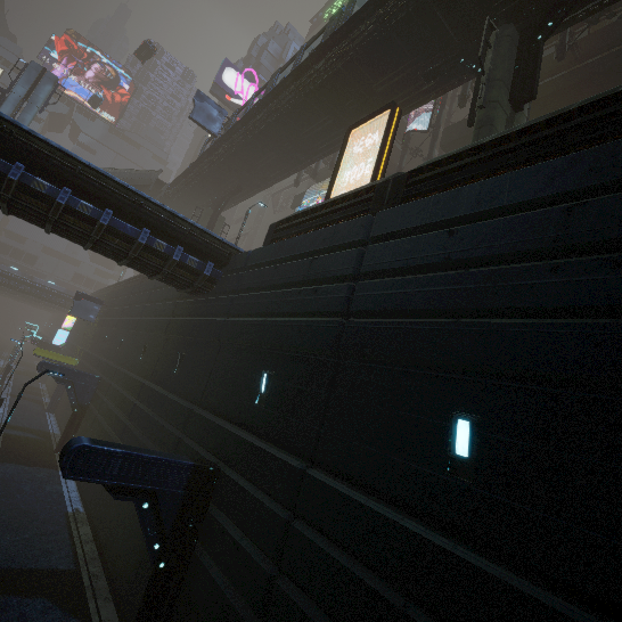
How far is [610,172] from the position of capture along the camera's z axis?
530cm

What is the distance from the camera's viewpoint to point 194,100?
87.1 ft

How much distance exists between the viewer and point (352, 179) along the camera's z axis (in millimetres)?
30103

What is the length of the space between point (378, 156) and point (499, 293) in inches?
331

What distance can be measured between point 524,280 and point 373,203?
5.12m

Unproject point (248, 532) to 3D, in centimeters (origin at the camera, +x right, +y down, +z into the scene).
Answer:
(-133, 465, 790)

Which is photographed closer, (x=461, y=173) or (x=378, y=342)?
(x=378, y=342)

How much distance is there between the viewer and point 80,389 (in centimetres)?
2258

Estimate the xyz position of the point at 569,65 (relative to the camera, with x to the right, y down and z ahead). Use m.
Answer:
(14.59, -13.98, 20.71)

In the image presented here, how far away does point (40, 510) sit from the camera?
14.8 metres

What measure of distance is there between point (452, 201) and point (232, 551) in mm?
8621

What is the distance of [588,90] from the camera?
18.8 meters

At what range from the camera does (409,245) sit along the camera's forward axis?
763 cm

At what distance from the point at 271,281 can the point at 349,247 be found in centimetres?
312

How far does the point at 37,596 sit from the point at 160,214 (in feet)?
39.3

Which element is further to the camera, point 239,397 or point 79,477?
point 239,397

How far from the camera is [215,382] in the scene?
12.0 meters

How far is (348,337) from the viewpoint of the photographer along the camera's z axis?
7934 mm

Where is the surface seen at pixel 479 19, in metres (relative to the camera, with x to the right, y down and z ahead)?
(6.68, -11.64, 14.29)

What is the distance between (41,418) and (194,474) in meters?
27.6

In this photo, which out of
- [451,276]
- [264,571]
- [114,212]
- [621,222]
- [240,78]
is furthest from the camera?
[240,78]

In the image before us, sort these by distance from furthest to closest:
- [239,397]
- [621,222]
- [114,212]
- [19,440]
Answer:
[19,440] > [114,212] > [239,397] > [621,222]

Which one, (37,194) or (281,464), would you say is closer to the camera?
(281,464)
